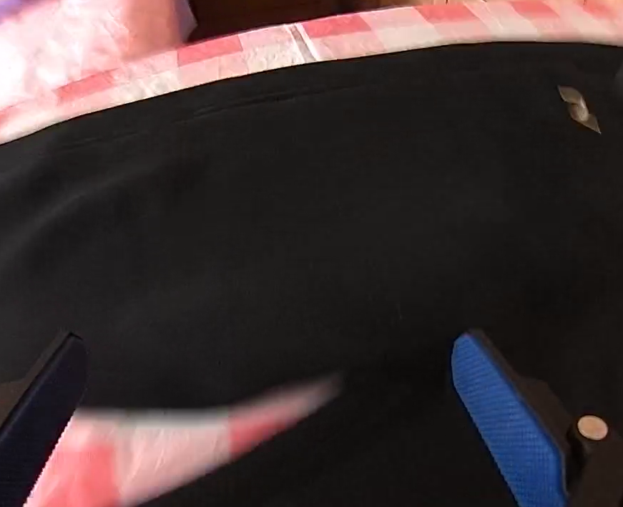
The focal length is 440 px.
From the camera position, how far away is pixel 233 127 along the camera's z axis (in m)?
0.27

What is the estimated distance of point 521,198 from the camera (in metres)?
0.23

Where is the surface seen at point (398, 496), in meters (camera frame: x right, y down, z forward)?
(0.038, 0.104, 0.166)

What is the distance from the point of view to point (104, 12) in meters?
0.64

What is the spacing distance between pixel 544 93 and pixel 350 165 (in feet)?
0.56

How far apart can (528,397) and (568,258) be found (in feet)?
0.51

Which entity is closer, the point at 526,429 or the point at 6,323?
the point at 526,429

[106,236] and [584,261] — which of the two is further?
[106,236]

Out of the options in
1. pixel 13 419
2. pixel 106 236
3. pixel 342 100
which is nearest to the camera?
pixel 13 419

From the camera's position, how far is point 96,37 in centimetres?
59.4

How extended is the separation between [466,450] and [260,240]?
5.69 inches

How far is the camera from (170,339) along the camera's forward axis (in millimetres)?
195

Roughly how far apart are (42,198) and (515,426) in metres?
0.28

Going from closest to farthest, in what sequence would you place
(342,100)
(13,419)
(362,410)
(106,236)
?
(13,419)
(362,410)
(106,236)
(342,100)

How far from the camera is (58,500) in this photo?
162 millimetres

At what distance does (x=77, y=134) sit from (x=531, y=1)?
1.561ft

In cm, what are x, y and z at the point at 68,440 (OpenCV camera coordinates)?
(-11.7, 9.6, 18.0)

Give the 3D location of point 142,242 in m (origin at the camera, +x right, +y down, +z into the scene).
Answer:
(-0.092, -0.005, 0.230)

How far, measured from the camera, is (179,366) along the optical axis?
0.630 feet

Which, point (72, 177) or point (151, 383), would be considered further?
point (72, 177)

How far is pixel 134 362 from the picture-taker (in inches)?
7.64

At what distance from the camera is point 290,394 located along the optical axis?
0.19 metres

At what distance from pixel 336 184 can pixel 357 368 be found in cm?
10.4
